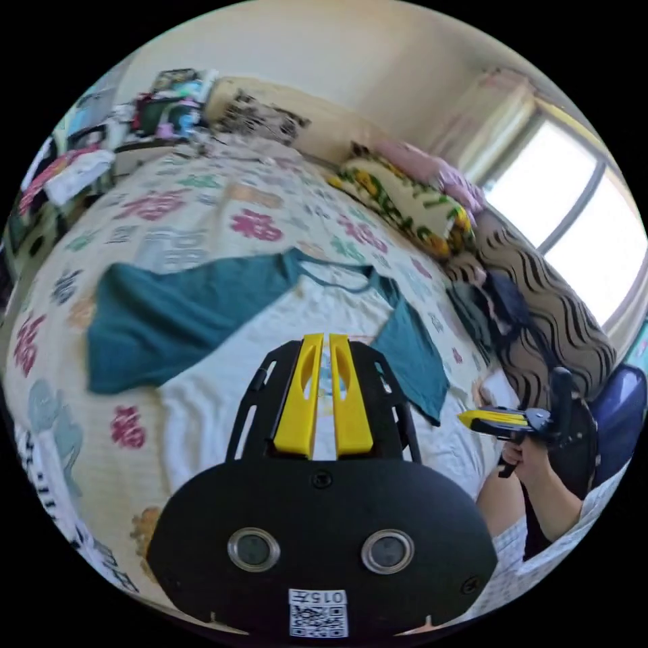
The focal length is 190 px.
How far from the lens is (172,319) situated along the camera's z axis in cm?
23.5

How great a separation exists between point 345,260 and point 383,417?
1.791ft

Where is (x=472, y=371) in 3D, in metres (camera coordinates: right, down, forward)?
(0.549, 0.157, 0.587)

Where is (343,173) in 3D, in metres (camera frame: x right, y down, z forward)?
(0.133, -1.315, 1.265)

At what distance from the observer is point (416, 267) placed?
87.8 cm

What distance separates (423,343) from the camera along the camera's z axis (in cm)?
47.9

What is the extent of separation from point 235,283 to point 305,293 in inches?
5.76

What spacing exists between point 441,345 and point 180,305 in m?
0.689

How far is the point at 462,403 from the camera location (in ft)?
1.470

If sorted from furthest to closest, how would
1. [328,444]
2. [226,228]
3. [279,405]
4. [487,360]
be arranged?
[487,360]
[226,228]
[328,444]
[279,405]

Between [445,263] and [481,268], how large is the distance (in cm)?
28.5

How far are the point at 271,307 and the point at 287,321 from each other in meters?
0.041

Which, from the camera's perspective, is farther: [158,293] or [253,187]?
[253,187]

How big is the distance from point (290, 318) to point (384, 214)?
1.260 meters

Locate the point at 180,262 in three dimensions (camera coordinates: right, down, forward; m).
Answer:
(-0.299, -0.138, 0.302)

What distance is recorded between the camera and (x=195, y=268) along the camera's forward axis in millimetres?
311

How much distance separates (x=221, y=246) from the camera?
0.370 m

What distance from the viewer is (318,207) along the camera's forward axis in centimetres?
73.7

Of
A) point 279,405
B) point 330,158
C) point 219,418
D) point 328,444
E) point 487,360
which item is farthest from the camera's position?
point 330,158

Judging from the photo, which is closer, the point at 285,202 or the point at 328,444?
the point at 328,444

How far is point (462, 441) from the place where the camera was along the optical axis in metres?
0.369

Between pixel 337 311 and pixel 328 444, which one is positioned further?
pixel 337 311

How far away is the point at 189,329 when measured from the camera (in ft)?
0.804
